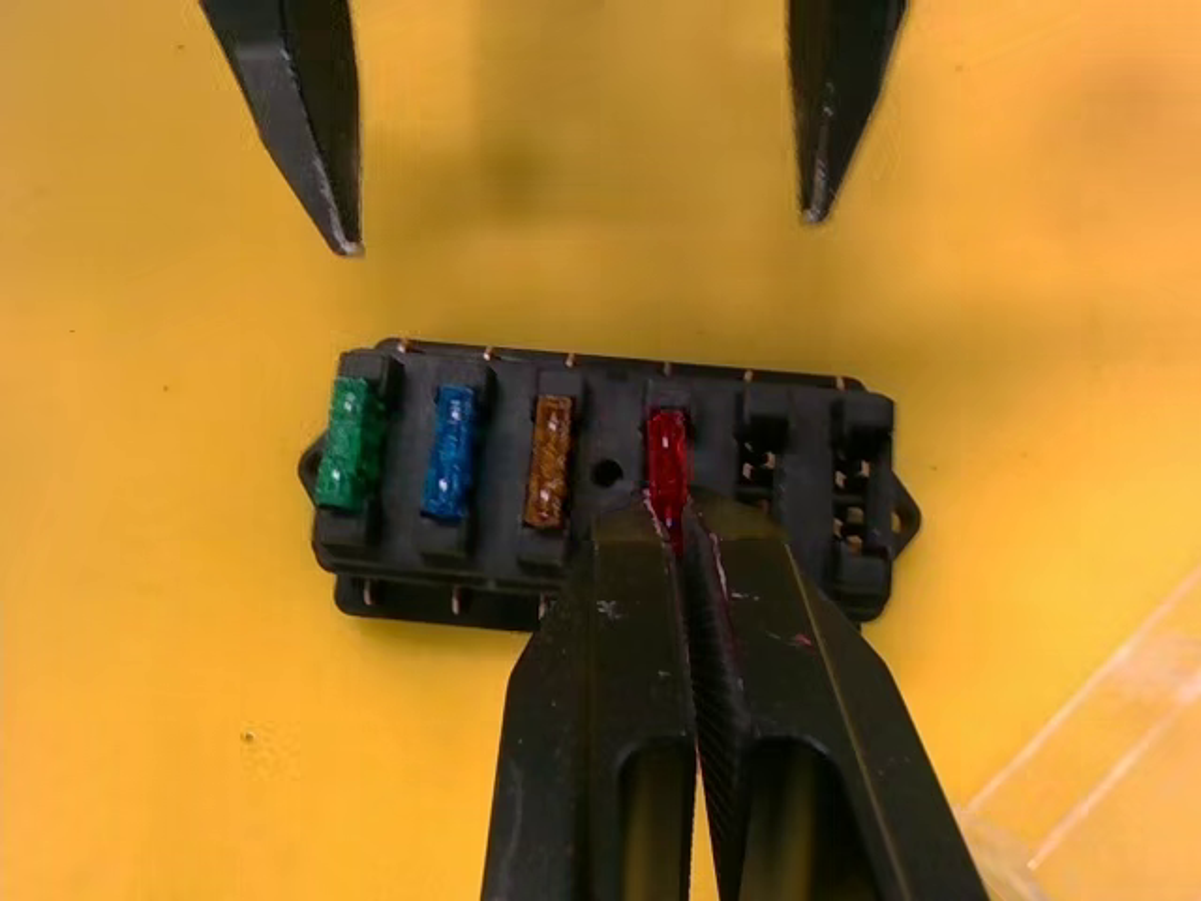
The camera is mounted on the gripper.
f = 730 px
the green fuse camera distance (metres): 0.116
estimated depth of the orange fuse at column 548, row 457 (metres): 0.117
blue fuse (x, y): column 447, row 453
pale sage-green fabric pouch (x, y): no pale sage-green fabric pouch visible
